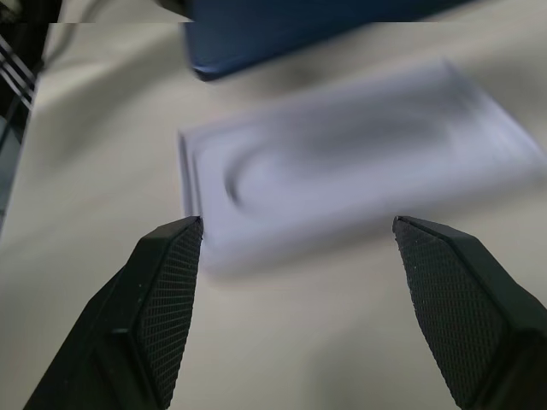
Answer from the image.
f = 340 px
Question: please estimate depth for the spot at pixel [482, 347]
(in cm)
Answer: 6.2 cm

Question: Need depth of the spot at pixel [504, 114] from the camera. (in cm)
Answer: 20.9 cm

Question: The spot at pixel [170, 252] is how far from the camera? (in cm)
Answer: 7.3 cm

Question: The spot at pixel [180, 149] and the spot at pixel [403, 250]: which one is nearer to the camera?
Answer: the spot at pixel [403, 250]

